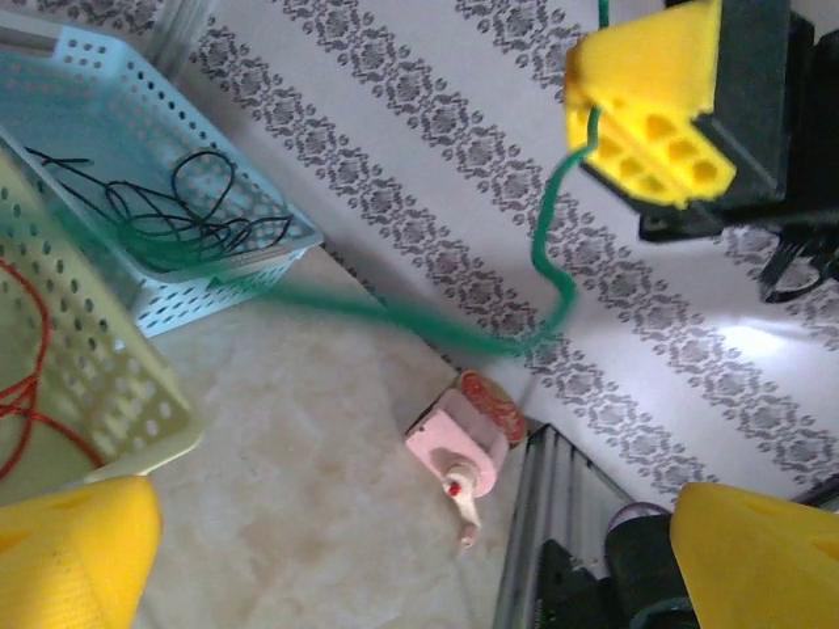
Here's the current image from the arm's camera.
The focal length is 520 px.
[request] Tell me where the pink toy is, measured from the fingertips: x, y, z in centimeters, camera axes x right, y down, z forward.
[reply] (3.9, 7.3, 36.3)
